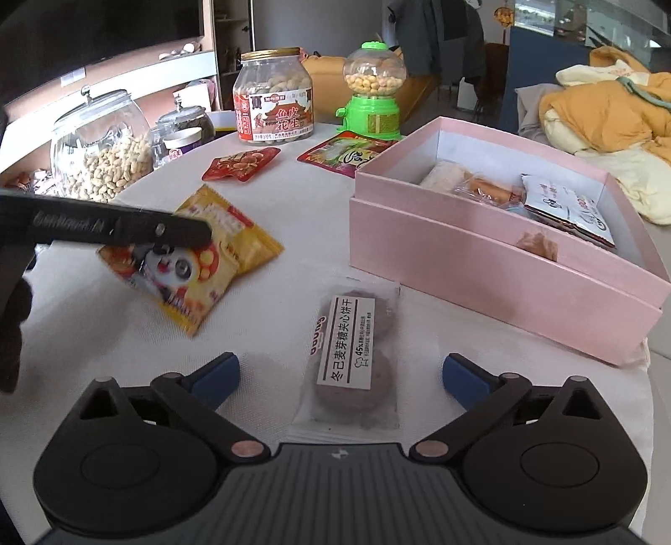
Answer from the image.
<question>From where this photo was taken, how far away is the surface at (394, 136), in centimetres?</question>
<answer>40.6</answer>
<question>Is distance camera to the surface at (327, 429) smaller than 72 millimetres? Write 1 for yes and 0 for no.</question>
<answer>0</answer>
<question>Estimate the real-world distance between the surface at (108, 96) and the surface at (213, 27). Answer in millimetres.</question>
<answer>1886</answer>
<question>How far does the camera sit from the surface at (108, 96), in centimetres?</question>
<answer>46.3</answer>
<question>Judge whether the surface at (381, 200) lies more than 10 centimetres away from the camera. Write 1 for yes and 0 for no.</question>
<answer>1</answer>
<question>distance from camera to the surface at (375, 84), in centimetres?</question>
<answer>34.8</answer>
